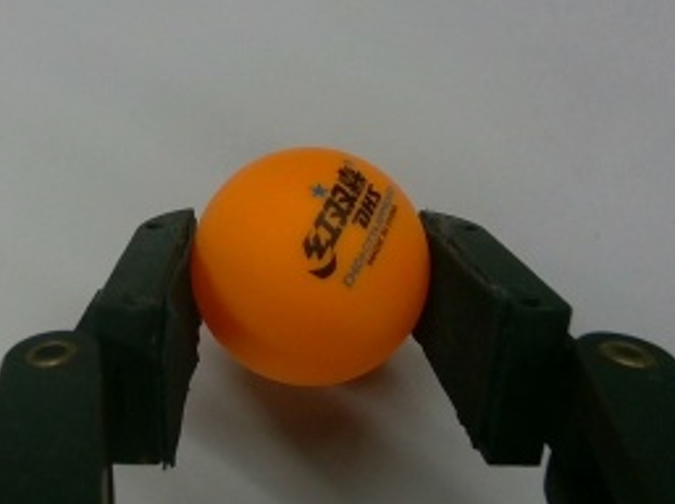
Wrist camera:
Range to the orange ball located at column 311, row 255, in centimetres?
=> 7.5 cm
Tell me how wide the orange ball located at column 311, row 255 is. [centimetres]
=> 3.4 cm
